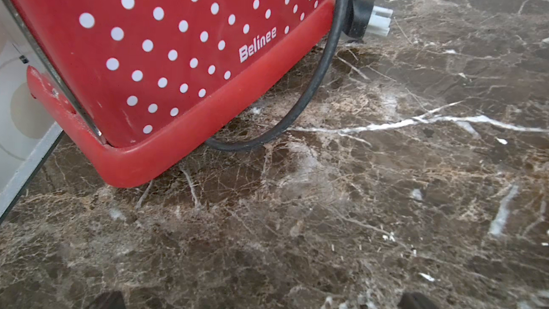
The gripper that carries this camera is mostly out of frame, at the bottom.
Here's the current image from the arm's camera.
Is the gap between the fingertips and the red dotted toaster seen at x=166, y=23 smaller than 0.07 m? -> No
